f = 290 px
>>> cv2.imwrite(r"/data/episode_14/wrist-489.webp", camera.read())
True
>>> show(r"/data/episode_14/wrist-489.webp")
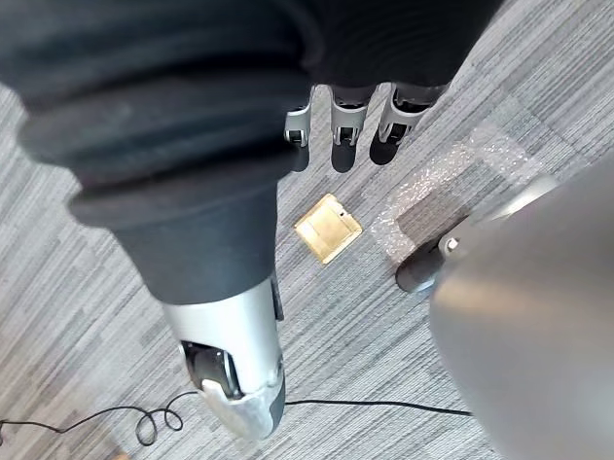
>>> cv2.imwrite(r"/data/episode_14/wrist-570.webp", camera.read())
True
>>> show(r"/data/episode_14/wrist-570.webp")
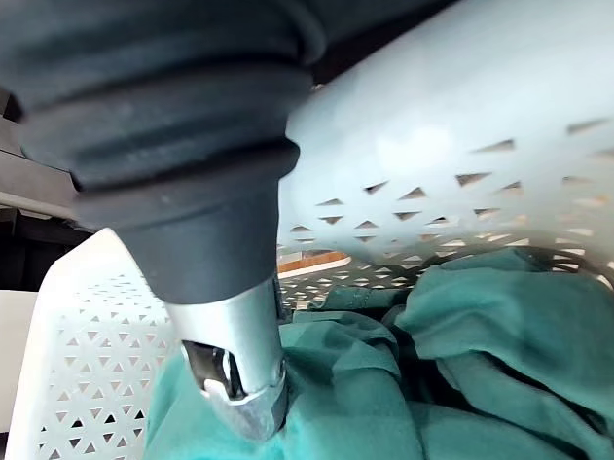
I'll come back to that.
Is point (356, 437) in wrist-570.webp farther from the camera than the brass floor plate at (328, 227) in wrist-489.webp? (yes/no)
no
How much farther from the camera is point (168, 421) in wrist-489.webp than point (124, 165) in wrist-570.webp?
65.0 centimeters
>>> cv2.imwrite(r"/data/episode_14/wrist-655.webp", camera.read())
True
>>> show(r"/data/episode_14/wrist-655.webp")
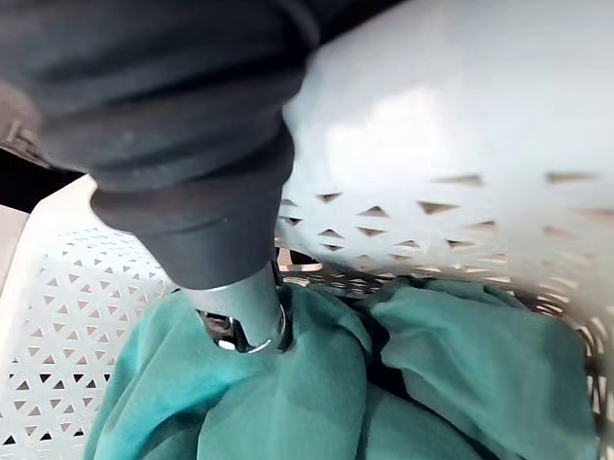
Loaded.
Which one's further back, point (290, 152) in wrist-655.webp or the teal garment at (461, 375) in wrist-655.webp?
the teal garment at (461, 375) in wrist-655.webp
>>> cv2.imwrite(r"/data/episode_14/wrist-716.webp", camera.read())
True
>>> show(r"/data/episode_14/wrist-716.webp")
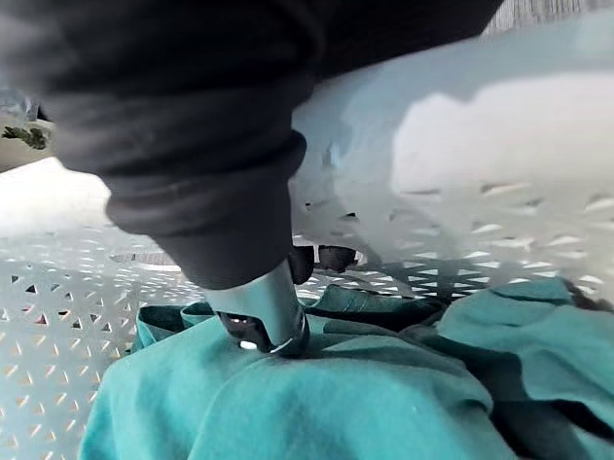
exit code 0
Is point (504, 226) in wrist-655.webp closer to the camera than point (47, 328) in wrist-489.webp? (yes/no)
yes
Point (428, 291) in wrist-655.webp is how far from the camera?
~9.3 centimeters
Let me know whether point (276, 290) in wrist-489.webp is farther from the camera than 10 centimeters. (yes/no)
no
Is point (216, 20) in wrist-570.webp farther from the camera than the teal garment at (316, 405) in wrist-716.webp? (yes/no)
no
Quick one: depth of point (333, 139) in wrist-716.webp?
~6.2 centimeters
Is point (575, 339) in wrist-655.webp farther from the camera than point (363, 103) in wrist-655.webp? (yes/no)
yes
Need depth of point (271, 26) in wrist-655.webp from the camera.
~4.6 centimeters
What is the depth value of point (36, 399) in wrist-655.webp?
~15.4 centimeters
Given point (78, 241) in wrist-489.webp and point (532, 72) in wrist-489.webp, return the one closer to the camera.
point (532, 72) in wrist-489.webp
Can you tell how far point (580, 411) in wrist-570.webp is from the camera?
~7.4 centimeters
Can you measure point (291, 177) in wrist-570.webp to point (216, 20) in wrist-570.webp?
~3.3 centimeters
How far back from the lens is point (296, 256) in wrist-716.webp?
~9.5 centimeters
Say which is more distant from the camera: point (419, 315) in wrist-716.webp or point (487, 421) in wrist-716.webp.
point (419, 315) in wrist-716.webp
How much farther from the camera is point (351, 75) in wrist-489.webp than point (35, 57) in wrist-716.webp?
3.8 centimeters
